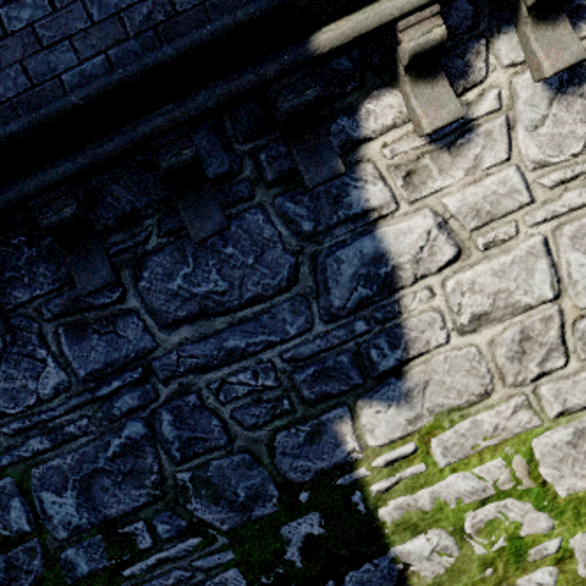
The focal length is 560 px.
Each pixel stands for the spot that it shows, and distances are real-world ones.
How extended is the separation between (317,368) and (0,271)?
9.23ft

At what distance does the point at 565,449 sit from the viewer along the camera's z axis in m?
5.52

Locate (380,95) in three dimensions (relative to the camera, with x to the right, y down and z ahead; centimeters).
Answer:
(66, -157, 475)

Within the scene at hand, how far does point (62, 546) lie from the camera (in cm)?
476

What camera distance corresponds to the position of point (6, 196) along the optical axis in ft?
12.7

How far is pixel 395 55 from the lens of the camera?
15.0ft

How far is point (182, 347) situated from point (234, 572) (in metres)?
2.20

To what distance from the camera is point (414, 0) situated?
4.27 meters

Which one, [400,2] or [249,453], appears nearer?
[400,2]

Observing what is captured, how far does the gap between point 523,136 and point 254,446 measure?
3.41m

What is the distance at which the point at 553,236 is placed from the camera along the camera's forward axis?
205 inches

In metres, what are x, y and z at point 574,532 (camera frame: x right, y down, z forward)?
(2.54, 2.23, 5.66)

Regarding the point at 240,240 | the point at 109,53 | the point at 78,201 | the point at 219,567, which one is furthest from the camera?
the point at 219,567

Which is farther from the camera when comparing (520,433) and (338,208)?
(520,433)

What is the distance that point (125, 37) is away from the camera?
3.85 metres

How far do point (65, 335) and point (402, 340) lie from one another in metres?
2.89

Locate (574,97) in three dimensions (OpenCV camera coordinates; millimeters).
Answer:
(2196, -1557, 5057)

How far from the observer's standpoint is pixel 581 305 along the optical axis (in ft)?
17.5

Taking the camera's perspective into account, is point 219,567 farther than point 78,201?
Yes

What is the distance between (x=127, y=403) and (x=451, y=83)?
12.3 feet

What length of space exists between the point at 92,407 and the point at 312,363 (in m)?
1.95

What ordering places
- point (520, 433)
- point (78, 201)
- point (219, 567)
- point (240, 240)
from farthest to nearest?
point (520, 433)
point (219, 567)
point (240, 240)
point (78, 201)

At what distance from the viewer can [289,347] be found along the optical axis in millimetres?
4902
